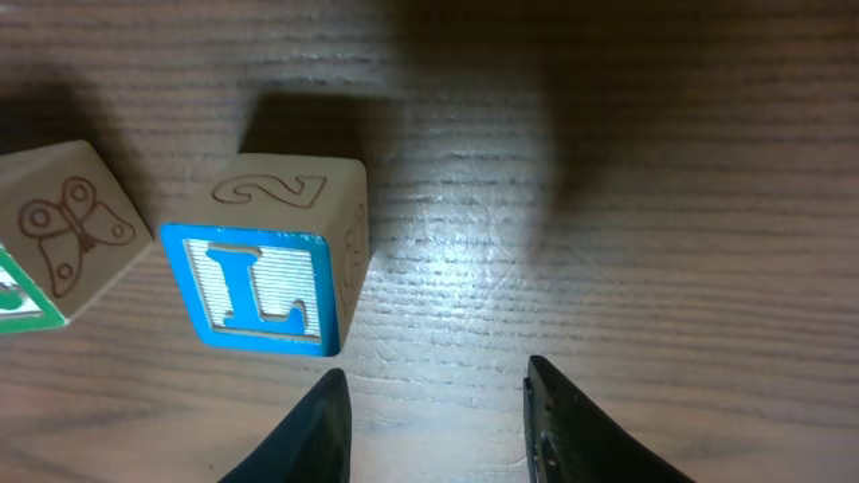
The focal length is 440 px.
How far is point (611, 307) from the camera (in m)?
0.113
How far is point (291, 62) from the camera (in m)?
0.085
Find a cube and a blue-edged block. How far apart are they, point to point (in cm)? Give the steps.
Cube: at (263, 239), depth ≈ 7.2 cm
Blue-edged block: at (239, 328), depth ≈ 8.5 cm
Gap in the image plane ≈ 2.0 cm
Depth gap = 8.5 - 7.2 = 1.3 cm
Straight-line distance = sqrt(gap in the image plane^2 + depth gap^2) = sqrt(2.0^2 + 1.3^2) = 2.4 cm
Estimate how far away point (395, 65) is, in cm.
8.4
